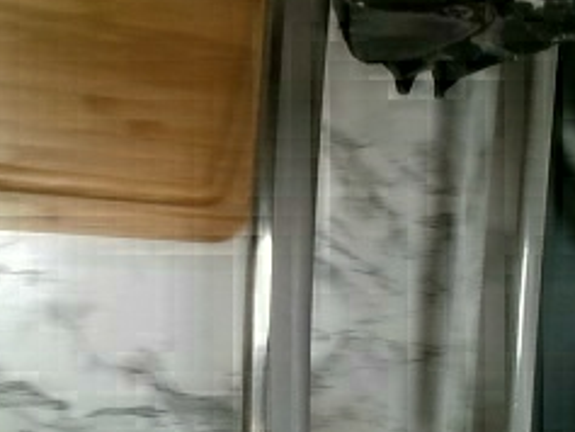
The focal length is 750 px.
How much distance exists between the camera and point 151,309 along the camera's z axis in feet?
1.05

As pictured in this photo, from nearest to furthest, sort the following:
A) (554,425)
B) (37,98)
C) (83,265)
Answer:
1. (37,98)
2. (83,265)
3. (554,425)

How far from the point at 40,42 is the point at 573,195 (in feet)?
0.76

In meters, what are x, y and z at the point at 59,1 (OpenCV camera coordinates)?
(-0.086, -0.081, 0.283)

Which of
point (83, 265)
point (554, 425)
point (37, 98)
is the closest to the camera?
point (37, 98)

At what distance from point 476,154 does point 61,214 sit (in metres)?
0.19

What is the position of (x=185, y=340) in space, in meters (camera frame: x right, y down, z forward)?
(-0.044, 0.054, 0.325)

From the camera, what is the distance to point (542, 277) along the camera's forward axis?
13.09 inches

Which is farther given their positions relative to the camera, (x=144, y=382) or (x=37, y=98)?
(x=144, y=382)

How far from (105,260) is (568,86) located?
0.21m

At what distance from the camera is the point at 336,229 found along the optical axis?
0.34 m

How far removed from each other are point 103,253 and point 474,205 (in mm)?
171

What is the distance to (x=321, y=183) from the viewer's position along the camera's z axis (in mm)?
341

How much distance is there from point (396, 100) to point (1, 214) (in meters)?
0.18

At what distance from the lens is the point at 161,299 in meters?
0.32

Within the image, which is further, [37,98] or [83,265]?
[83,265]

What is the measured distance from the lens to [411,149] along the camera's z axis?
13.77 inches

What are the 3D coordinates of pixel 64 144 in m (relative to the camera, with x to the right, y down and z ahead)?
(-0.085, -0.027, 0.286)

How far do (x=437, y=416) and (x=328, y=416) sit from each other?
0.172 ft

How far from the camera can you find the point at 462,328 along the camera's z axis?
354 millimetres

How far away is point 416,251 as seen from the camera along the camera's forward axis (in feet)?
1.16

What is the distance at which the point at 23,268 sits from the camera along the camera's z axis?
0.30 metres

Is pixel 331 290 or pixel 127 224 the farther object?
pixel 331 290
